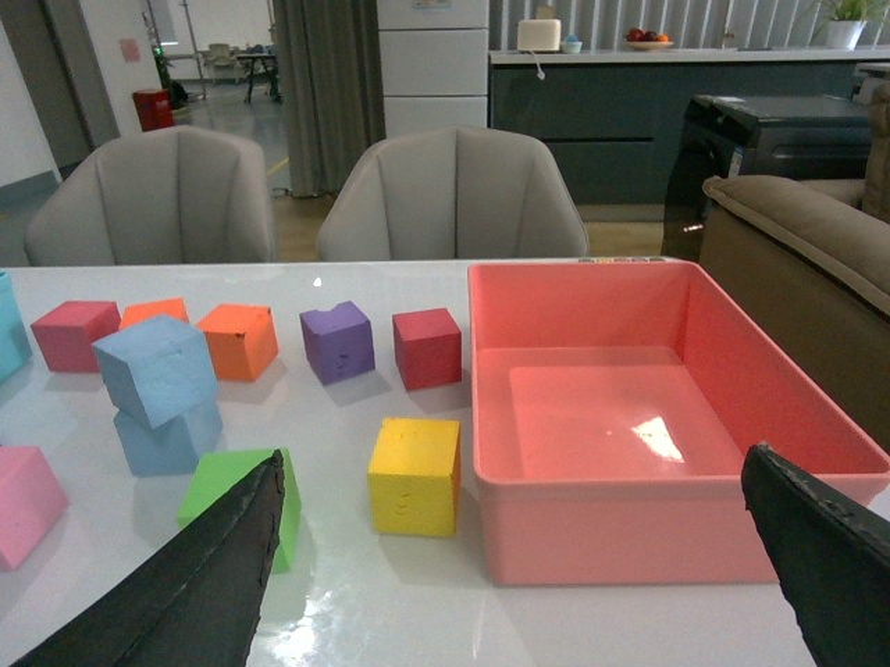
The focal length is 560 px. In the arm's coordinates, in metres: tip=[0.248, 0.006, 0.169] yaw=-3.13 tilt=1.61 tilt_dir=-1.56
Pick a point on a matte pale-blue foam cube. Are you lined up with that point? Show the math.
Matte pale-blue foam cube: pixel (156, 367)
Going straight down, the gripper lands: below the image
Offset right in the image ≈ -0.230 m
Offset up in the image ≈ 0.278 m
Image right, in the arm's axes = (cos(yaw), sin(yaw)) = (cos(-3.13), sin(-3.13)) = (-1.000, -0.012)
Image up, in the arm's axes = (-sin(yaw), cos(yaw)) = (0.012, -1.000)
Move = offset right × image right + offset up × image up = -0.230 × (-1.000, -0.012) + 0.278 × (0.012, -1.000) = (0.233, -0.275) m
Goal = tip + move = (0.248, 0.006) + (0.233, -0.275) = (0.481, -0.269) m
Length of the move = √(0.233² + (-0.275)²) = 0.360 m
Lined up (within 0.02 m)? 0.360 ≥ 0.02, so no
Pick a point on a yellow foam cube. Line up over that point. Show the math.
Yellow foam cube: pixel (415, 459)
Going straight down, the gripper lands: below the image
Offset right in the image ≈ -0.036 m
Offset up in the image ≈ 0.228 m
Image right, in the arm's axes = (cos(yaw), sin(yaw)) = (cos(-3.13), sin(-3.13)) = (-1.000, -0.012)
Image up, in the arm's axes = (-sin(yaw), cos(yaw)) = (0.012, -1.000)
Move = offset right × image right + offset up × image up = -0.036 × (-1.000, -0.012) + 0.228 × (0.012, -1.000) = (0.039, -0.228) m
Goal = tip + move = (0.248, 0.006) + (0.039, -0.228) = (0.287, -0.222) m
Length of the move = √(0.039² + (-0.228)²) = 0.231 m
Lined up before moving (within 0.02 m)? 0.231 ≥ 0.02, so no
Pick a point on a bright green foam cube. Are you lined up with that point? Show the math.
Bright green foam cube: pixel (220, 471)
Going straight down, the gripper lands: below the image
Offset right in the image ≈ -0.170 m
Offset up in the image ≈ 0.217 m
Image right, in the arm's axes = (cos(yaw), sin(yaw)) = (cos(-3.13), sin(-3.13)) = (-1.000, -0.012)
Image up, in the arm's axes = (-sin(yaw), cos(yaw)) = (0.012, -1.000)
Move = offset right × image right + offset up × image up = -0.170 × (-1.000, -0.012) + 0.217 × (0.012, -1.000) = (0.173, -0.215) m
Goal = tip + move = (0.248, 0.006) + (0.173, -0.215) = (0.421, -0.209) m
Length of the move = √(0.173² + (-0.215)²) = 0.276 m
Lined up (within 0.02 m)? 0.276 ≥ 0.02, so no
